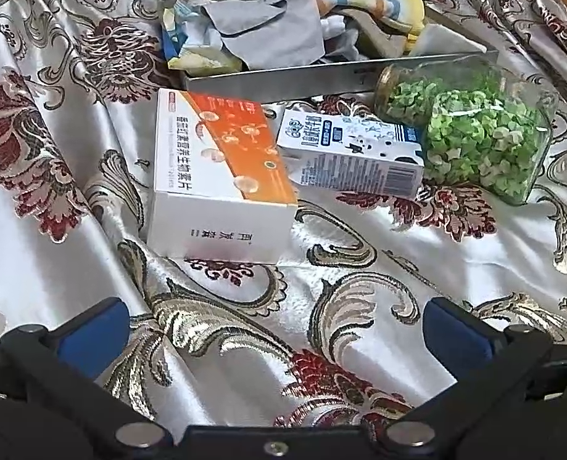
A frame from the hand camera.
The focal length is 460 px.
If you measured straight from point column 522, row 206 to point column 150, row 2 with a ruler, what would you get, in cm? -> Close to 49.8 cm.
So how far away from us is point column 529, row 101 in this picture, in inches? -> Roughly 13.6 in from the viewpoint.
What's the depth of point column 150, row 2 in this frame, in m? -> 0.530 m, roughly.
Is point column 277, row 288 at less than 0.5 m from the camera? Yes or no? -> yes
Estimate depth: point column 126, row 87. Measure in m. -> I'd estimate 0.361 m.
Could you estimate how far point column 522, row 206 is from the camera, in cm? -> I'd say 33.4 cm.
